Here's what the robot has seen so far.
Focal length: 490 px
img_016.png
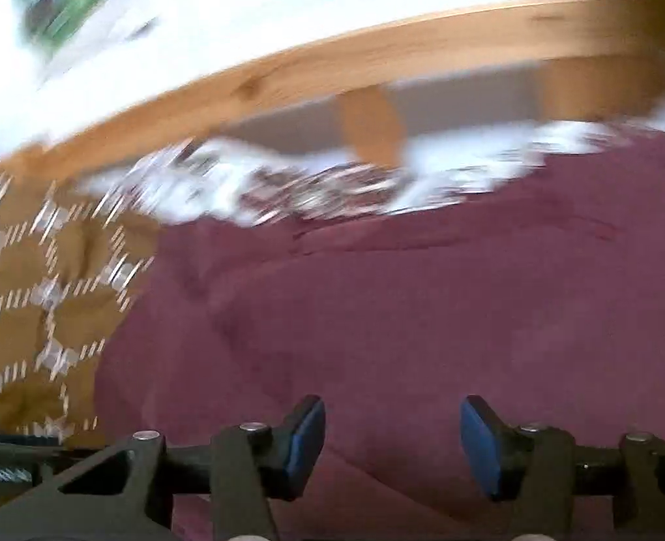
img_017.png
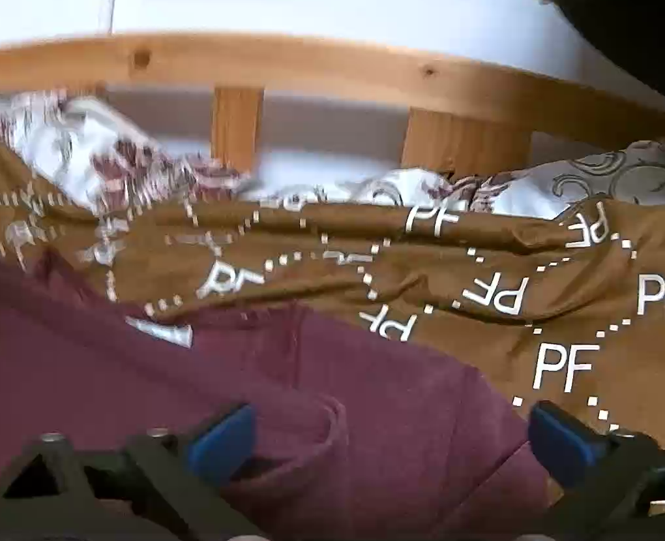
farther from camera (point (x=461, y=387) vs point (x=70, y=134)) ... point (x=70, y=134)
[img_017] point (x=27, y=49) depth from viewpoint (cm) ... 45
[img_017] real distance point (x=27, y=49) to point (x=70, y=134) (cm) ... 15
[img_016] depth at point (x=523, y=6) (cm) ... 35
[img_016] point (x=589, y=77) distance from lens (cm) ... 37
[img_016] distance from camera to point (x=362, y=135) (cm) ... 46
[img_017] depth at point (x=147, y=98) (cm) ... 48
